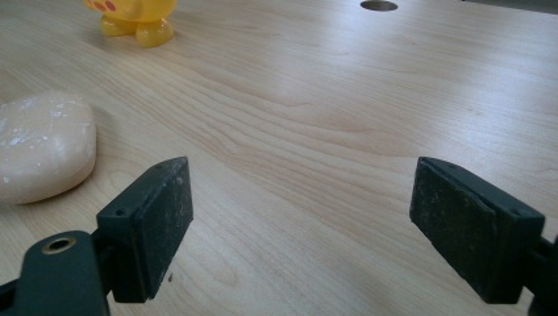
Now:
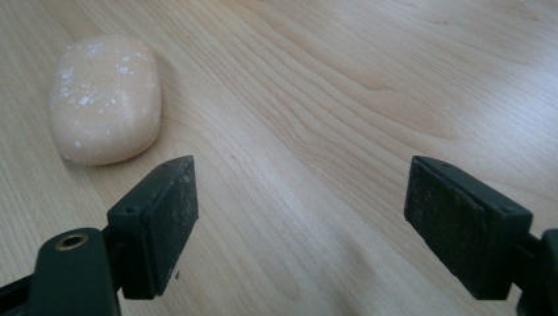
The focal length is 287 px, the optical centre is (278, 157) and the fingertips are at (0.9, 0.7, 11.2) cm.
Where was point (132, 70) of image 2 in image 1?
[65, 113]
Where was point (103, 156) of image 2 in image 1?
[34, 188]
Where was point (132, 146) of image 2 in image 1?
[65, 176]
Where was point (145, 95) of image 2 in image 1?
[79, 131]
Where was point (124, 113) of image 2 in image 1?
[56, 146]
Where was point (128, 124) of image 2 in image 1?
[60, 155]
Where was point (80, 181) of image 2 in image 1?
[10, 221]
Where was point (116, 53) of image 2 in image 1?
[50, 102]
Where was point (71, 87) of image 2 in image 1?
[3, 133]
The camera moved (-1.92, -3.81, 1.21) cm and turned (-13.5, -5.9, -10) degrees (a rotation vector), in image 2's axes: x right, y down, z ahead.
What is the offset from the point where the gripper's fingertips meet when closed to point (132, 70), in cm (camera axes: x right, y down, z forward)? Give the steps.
Same point in image 1: (65, 113)
Lens distortion: small
With the camera's turn undone = (65, 113) rotated by (13.5, 5.9, 10) degrees = (110, 10)
Parallax in y = 10 - 70 = -60 px
Pixels from centre = 10 - 157 = -147 px
Depth = (focal length × move down - pixels from centre × move ahead) / parallax = (287 × (-3.81) - (-147) × 1.21) / (-60) = (-1093.47 - (-177.87)) / (-60) = -915.6 / (-60) = 15.3 cm
Right of the camera = (x - centre x) × depth / focal length = (132 - 278) × 15.3 / 287 = -7.8 cm
Down from the camera = (y - centre y) × depth / focal length = (70 - 157) × 15.3 / 287 = -4.6 cm
Offset = (right, down, depth) - fingertips = (-7.8, -4.6, 15.3) - (0.9, 0.7, 11.2) = (-8.7, -5.3, 4.1) cm
Is that point where the fingertips would close? no
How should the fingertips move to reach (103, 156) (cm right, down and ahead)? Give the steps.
Same point in image 1: (34, 188)
Lens distortion: small
With the camera's turn undone = (34, 188) rotated by (13.5, 5.9, 10) degrees = (81, 82)
Parallax in y = 82 - 156 = -74 px
Pixels from centre = 82 - 157 = -75 px
Depth = (focal length × move down - pixels from centre × move ahead) / parallax = (287 × (-3.81) - (-75) × 1.21) / (-74) = (-1093.47 - (-90.75)) / (-74) = -1002.72 / (-74) = 13.6 cm
Right of the camera = (x - centre x) × depth / focal length = (103 - 278) × 13.6 / 287 = -8.3 cm
Down from the camera = (y - centre y) × depth / focal length = (156 - 157) × 13.6 / 287 = 0.0 cm
Offset = (right, down, depth) - fingertips = (-8.3, 0.0, 13.6) - (0.9, 0.7, 11.2) = (-9.2, -0.7, 2.4) cm
Is that point where the fingertips would close? no
